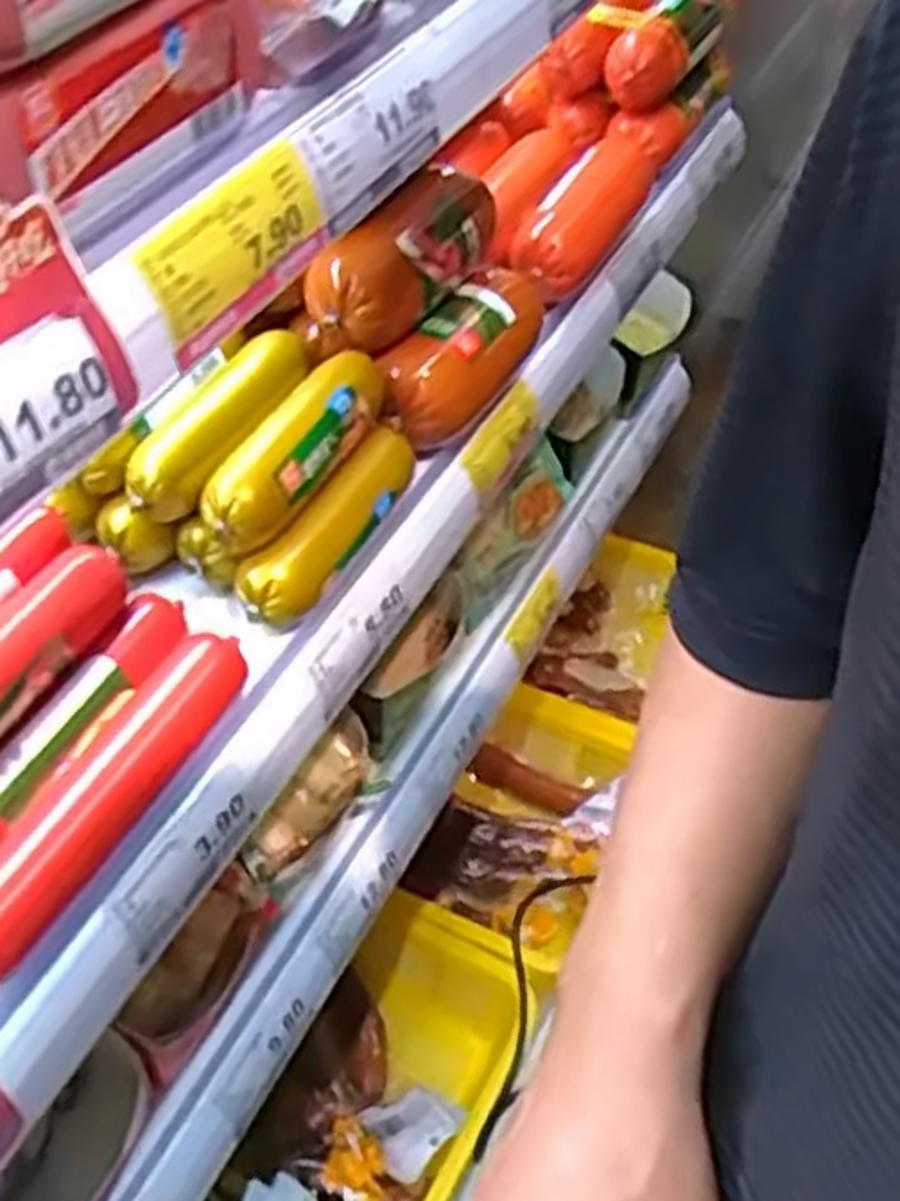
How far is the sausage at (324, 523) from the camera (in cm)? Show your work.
Opposite edges: (412, 448), (251, 614)
True size ≈ 11.6 cm
Apparent size = √((412 − 251)² + (614 − 448)²) = 231 px
Focal length ≈ 1190 px
Depth = focal length × true size ÷ apparent size = 1190 × 11.6 ÷ 231 = 59.8 cm
